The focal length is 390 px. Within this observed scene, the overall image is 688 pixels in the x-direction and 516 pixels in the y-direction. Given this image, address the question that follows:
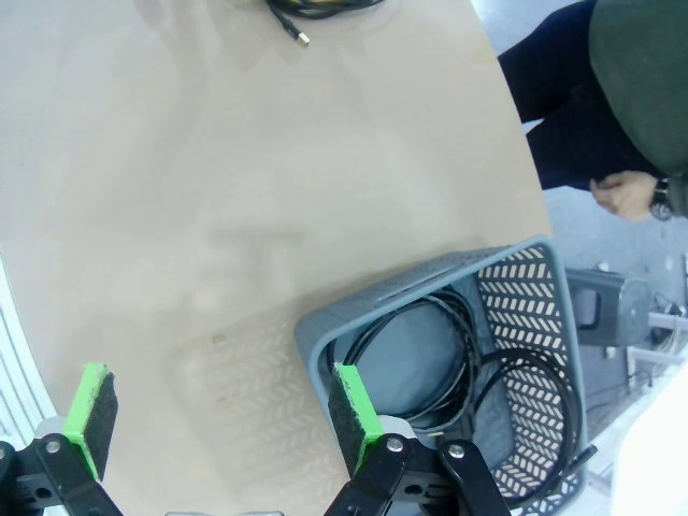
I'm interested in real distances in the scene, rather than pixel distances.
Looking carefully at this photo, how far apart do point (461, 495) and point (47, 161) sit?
42.1 centimetres

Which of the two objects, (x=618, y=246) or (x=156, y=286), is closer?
(x=156, y=286)

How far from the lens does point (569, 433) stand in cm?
30.8

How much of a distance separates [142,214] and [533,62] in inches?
25.20

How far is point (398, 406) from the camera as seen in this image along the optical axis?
38.4cm

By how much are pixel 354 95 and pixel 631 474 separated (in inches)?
33.37

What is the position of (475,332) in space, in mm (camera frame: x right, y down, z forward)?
(139, 71, 392)

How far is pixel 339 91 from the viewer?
35.5 cm

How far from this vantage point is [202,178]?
0.332 m

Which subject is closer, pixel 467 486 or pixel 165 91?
pixel 467 486

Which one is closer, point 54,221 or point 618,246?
point 54,221

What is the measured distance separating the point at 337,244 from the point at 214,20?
264 millimetres

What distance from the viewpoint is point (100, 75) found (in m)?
0.305

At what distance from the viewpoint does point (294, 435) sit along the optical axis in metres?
0.355

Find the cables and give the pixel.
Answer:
(452, 356)

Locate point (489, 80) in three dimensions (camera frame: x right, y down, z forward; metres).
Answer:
(0.165, -0.211, 0.387)

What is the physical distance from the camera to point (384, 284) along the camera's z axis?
34.8cm

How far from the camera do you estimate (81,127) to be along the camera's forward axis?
304 mm
